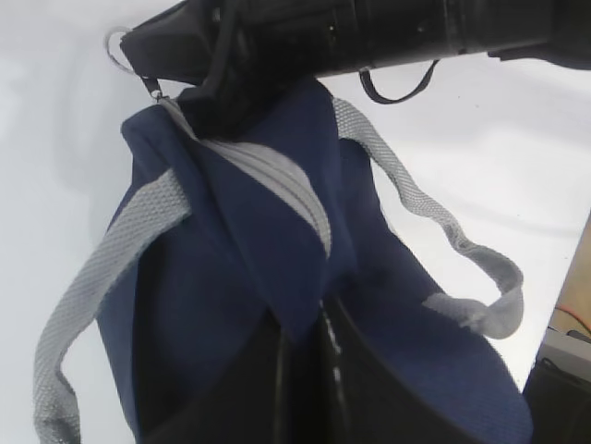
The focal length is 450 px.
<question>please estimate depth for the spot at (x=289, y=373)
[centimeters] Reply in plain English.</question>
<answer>Around 8.3 cm.</answer>
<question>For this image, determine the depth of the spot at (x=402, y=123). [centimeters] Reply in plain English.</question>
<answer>Roughly 42.5 cm from the viewpoint.</answer>
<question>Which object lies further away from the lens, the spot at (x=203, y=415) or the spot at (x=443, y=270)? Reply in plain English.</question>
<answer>I'd go with the spot at (x=443, y=270).</answer>
